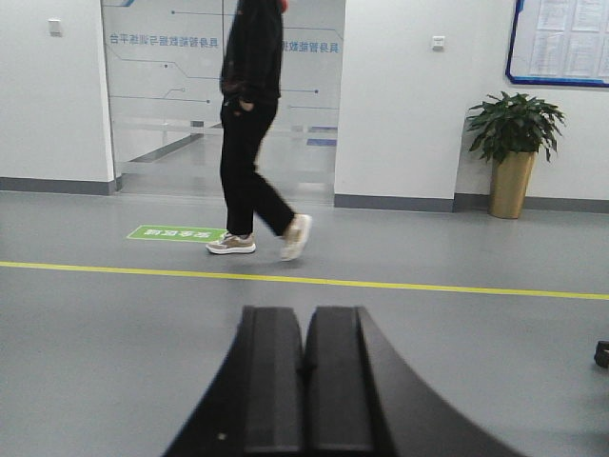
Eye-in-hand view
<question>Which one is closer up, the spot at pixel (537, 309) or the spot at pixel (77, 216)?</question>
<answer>The spot at pixel (537, 309).</answer>
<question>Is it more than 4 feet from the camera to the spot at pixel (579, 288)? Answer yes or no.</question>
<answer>Yes.</answer>
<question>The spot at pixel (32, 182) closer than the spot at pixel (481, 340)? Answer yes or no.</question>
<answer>No.</answer>
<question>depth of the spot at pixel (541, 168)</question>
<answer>About 12.4 feet.</answer>
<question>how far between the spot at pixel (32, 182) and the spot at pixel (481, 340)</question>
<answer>About 11.7 feet.</answer>
